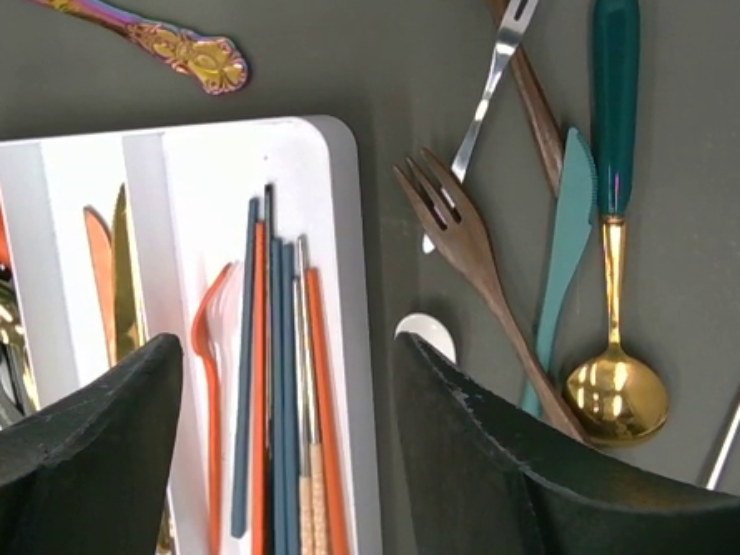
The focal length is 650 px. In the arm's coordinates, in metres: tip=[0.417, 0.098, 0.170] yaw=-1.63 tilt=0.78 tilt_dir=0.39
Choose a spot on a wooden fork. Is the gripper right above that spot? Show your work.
Wooden fork: at (448, 216)
Going straight down, the gripper lands at: (425, 244)
Offset right in the image ≈ 0.011 m
Offset up in the image ≈ 0.014 m
Image right, in the arm's axes = (cos(yaw), sin(yaw)) = (cos(-1.63), sin(-1.63)) = (-0.059, -0.998)
Image up, in the arm's axes = (-sin(yaw), cos(yaw)) = (0.998, -0.059)
Move = offset right × image right + offset up × image up = 0.011 × (-0.059, -0.998) + 0.014 × (0.998, -0.059) = (0.013, -0.012) m
Goal = tip + move = (0.417, 0.098) + (0.013, -0.012) = (0.430, 0.086) m
Length of the move = √(0.013² + (-0.012)²) = 0.018 m
Lined up (within 0.02 m)? 0.018 < 0.02, so yes
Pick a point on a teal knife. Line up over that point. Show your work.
Teal knife: at (577, 193)
Going straight down, the gripper lands at: (425, 244)
Offset right in the image ≈ 0.061 m
Offset up in the image ≈ 0.026 m
Image right, in the arm's axes = (cos(yaw), sin(yaw)) = (cos(-1.63), sin(-1.63)) = (-0.059, -0.998)
Image up, in the arm's axes = (-sin(yaw), cos(yaw)) = (0.998, -0.059)
Move = offset right × image right + offset up × image up = 0.061 × (-0.059, -0.998) + 0.026 × (0.998, -0.059) = (0.022, -0.062) m
Goal = tip + move = (0.417, 0.098) + (0.022, -0.062) = (0.439, 0.036) m
Length of the move = √(0.022² + (-0.062)²) = 0.066 m
Lined up already (within 0.02 m)? 0.066 ≥ 0.02, so no
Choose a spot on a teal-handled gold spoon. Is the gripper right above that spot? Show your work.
Teal-handled gold spoon: at (619, 399)
Going straight down, the gripper lands at: (425, 244)
Offset right in the image ≈ 0.084 m
Offset up in the image ≈ -0.058 m
Image right, in the arm's axes = (cos(yaw), sin(yaw)) = (cos(-1.63), sin(-1.63)) = (-0.059, -0.998)
Image up, in the arm's axes = (-sin(yaw), cos(yaw)) = (0.998, -0.059)
Move = offset right × image right + offset up × image up = 0.084 × (-0.059, -0.998) + (-0.058) × (0.998, -0.059) = (-0.063, -0.080) m
Goal = tip + move = (0.417, 0.098) + (-0.063, -0.080) = (0.354, 0.018) m
Length of the move = √((-0.063)² + (-0.080)²) = 0.102 m
Lined up (within 0.02 m)? 0.102 ≥ 0.02, so no
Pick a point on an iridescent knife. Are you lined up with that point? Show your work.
Iridescent knife: at (197, 55)
Going straight down, the gripper lands at: (425, 244)
Offset right in the image ≈ -0.109 m
Offset up in the image ≈ 0.083 m
Image right, in the arm's axes = (cos(yaw), sin(yaw)) = (cos(-1.63), sin(-1.63)) = (-0.059, -0.998)
Image up, in the arm's axes = (-sin(yaw), cos(yaw)) = (0.998, -0.059)
Move = offset right × image right + offset up × image up = -0.109 × (-0.059, -0.998) + 0.083 × (0.998, -0.059) = (0.089, 0.104) m
Goal = tip + move = (0.417, 0.098) + (0.089, 0.104) = (0.506, 0.202) m
Length of the move = √(0.089² + 0.104²) = 0.137 m
Lined up (within 0.02 m)? 0.137 ≥ 0.02, so no
